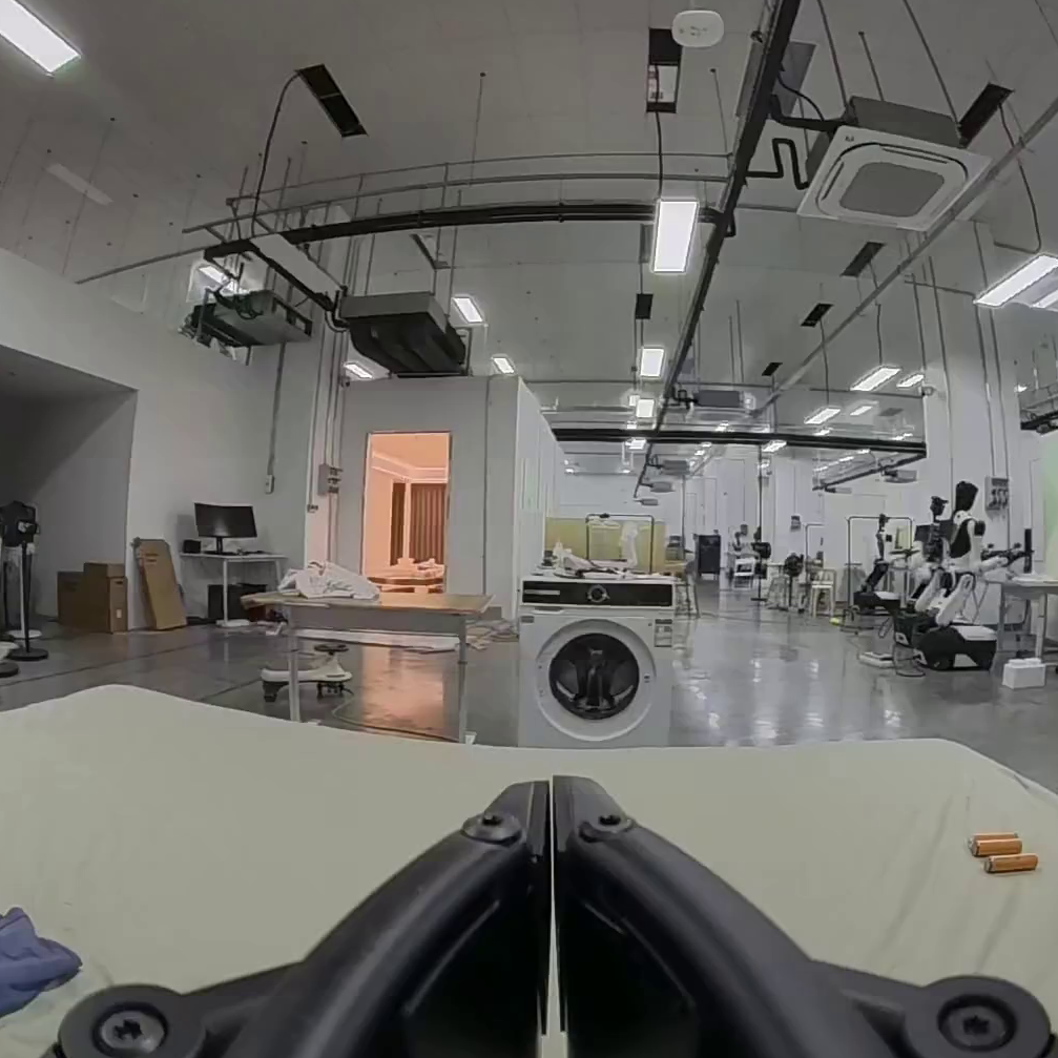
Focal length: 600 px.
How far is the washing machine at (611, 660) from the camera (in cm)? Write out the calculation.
True span ≈ 57.2 cm
Endpoints: (520, 660), (668, 661)
Span in pixels = √((668 - 520)² + (661 - 660)²) = 148 px
Distance from the camera = focal length · true span / span in pixels = 600 · 57.2 / 148 = 231.9 cm
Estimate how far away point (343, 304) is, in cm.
604.2
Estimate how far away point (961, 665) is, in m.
4.167
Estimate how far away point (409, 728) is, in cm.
304.4
